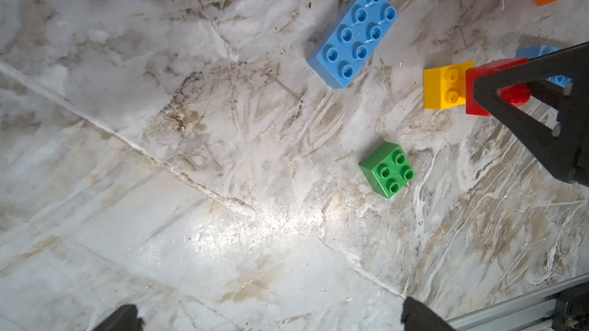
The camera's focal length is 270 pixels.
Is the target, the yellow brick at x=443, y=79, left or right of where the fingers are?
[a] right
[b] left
a

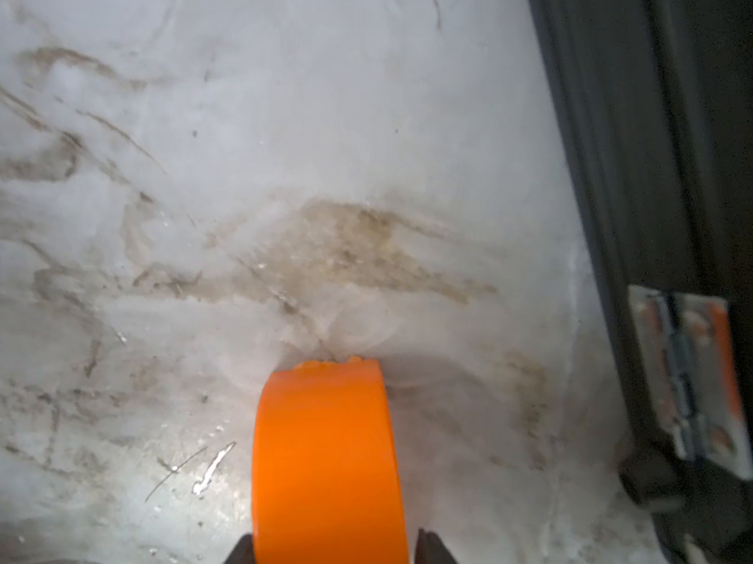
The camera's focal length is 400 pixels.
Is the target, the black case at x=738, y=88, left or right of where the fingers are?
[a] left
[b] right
b

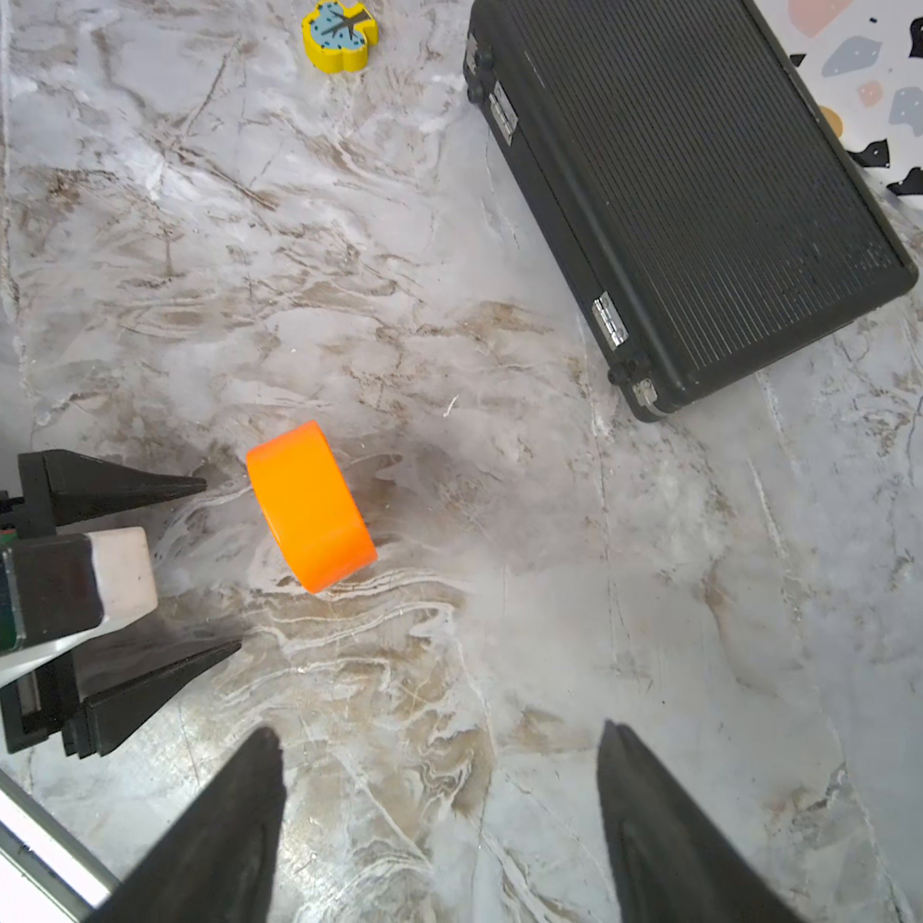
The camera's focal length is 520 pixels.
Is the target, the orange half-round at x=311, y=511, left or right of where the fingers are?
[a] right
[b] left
b

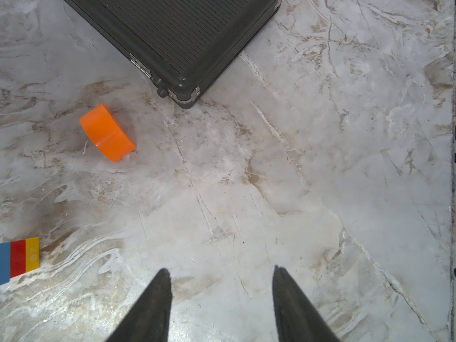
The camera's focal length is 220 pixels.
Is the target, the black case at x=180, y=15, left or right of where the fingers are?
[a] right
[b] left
b

